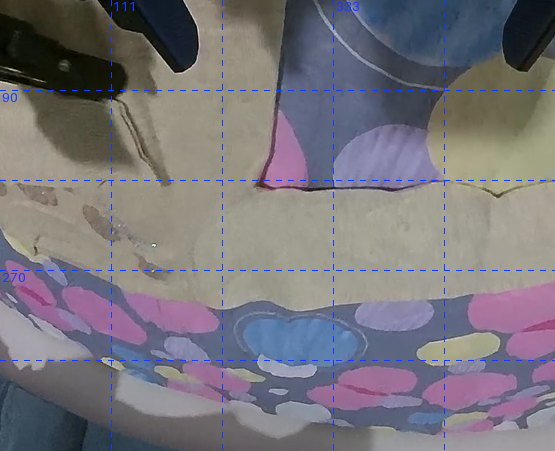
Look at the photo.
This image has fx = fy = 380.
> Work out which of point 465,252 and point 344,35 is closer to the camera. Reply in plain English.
Point 344,35, by the look of it.
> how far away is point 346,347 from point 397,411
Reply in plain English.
Roughly 30.2cm in a straight line.
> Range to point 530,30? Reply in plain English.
7.1cm, roughly.
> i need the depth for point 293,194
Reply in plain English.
The depth is 24.9cm.
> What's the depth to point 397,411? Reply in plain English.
I'd estimate 61.2cm.
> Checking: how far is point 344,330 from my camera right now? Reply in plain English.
39.4cm, roughly.
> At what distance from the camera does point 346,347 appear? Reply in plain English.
42.8cm.
